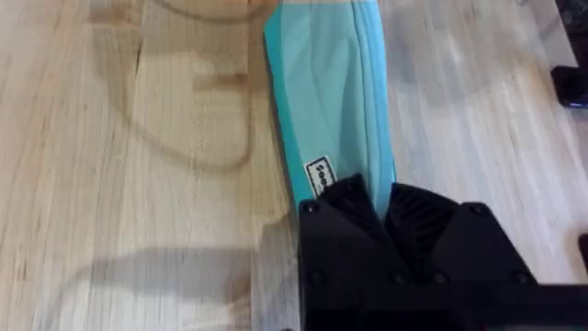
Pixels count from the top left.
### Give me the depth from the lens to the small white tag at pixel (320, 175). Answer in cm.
22.4

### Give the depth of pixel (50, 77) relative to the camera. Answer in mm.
262

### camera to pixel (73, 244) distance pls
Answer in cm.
22.8

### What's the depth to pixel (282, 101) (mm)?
260

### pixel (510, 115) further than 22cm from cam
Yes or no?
Yes

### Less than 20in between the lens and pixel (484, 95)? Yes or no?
Yes

